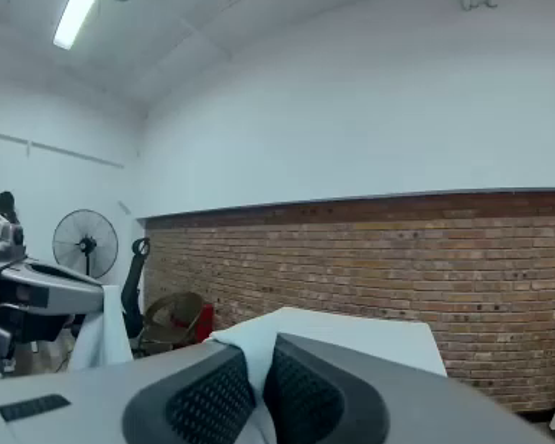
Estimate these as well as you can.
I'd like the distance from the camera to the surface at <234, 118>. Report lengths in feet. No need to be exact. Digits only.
6
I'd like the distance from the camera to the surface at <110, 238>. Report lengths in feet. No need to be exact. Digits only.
7
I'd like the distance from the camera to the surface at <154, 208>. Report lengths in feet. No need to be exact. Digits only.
8
